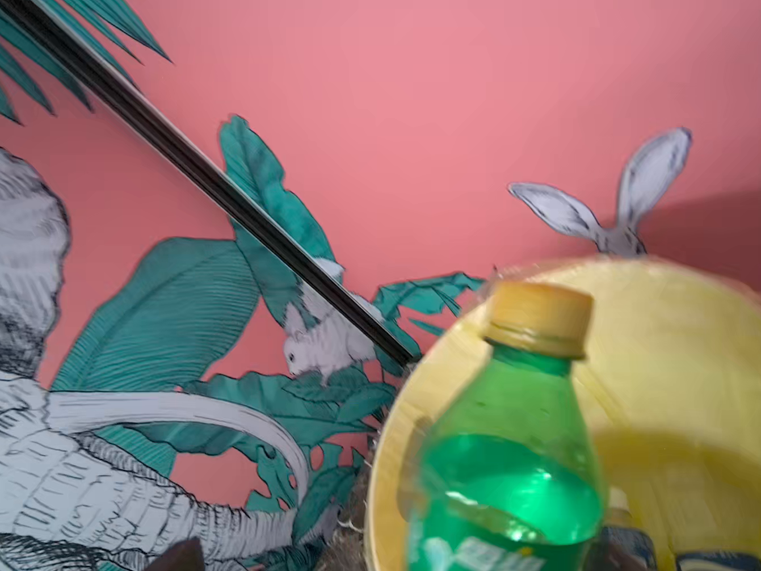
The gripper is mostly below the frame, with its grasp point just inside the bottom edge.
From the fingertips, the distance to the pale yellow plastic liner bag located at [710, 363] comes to 26.1cm.
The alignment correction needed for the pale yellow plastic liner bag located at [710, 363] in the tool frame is 20.7cm to the right and 3.5cm down.
